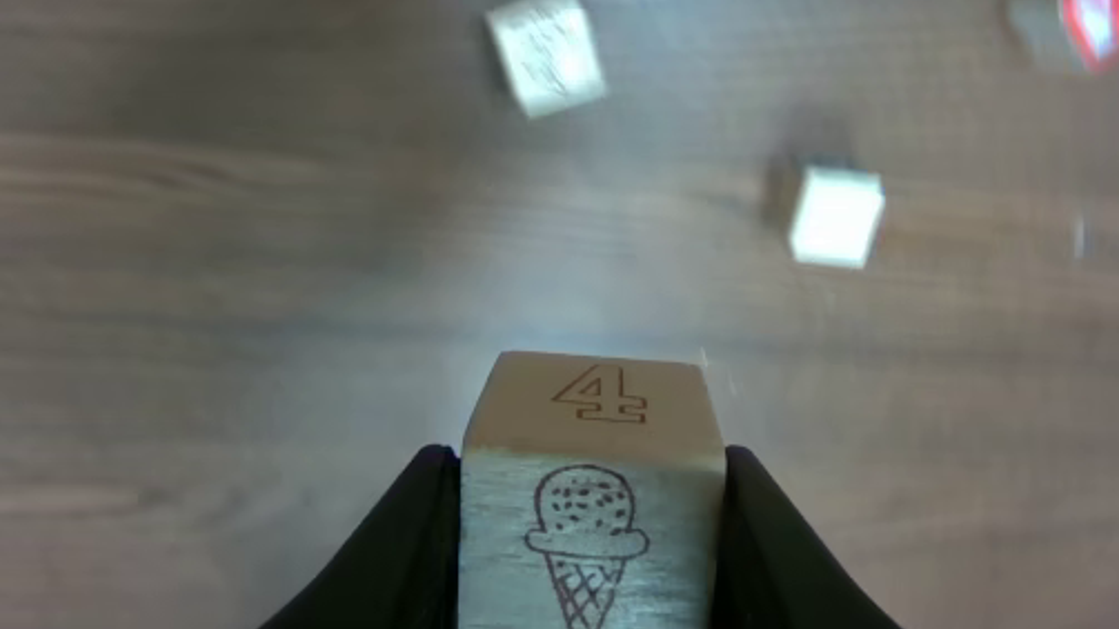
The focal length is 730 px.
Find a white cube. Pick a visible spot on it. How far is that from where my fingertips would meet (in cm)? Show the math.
Where the fingertips would meet: at (560, 488), depth ≈ 9.5 cm
White cube: at (543, 34), depth ≈ 23.5 cm
Forward = object depth − fingertip depth = 23.5 − 9.5 = 14.0 cm
Right of the fingertips ≈ -0.7 cm
Down from the fingertips ≈ -9.8 cm
Total distance = √(forward² + right² + down²) = √(14.0² + (-0.7)² + (-9.8)²) = 17.1 cm
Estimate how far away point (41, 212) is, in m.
0.272
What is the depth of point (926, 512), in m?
0.365
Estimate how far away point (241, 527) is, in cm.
33.3
